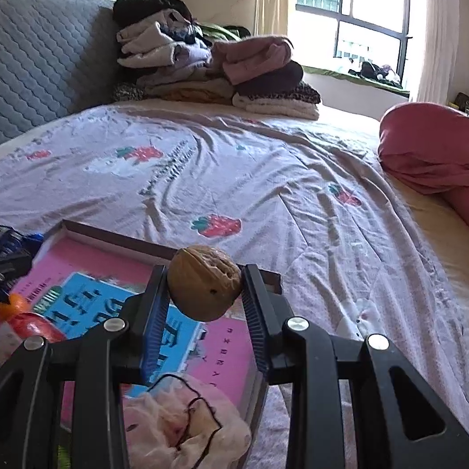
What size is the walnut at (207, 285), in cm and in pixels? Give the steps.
Real size ≈ 3.0 cm
Edge pixels: (170, 263), (234, 302)
Size in the image = √((234 − 170)² + (302 − 263)²) = 75 px
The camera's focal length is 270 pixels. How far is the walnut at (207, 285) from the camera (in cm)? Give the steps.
Distance from the camera = focal length × real size ÷ size in the image = 270 × 3.0 ÷ 75 = 10.8 cm
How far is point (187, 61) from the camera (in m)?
1.147
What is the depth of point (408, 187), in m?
0.558
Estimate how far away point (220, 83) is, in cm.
115.8
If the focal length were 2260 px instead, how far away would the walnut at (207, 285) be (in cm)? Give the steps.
Distance from the camera = focal length × real size ÷ size in the image = 2260 × 3.0 ÷ 75 = 90.4 cm
